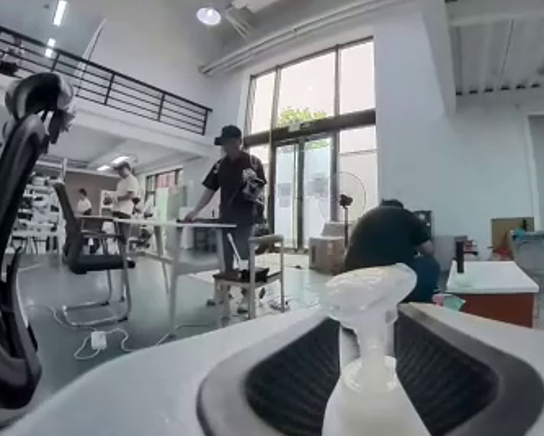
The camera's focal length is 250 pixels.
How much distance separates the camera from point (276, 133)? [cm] Approx. 534.9cm
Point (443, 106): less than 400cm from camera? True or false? True
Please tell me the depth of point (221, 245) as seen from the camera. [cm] Approx. 198.7cm
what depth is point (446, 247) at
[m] Approx. 2.838m
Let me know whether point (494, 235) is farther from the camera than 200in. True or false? False
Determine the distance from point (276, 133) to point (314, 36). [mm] Approx. 2269mm
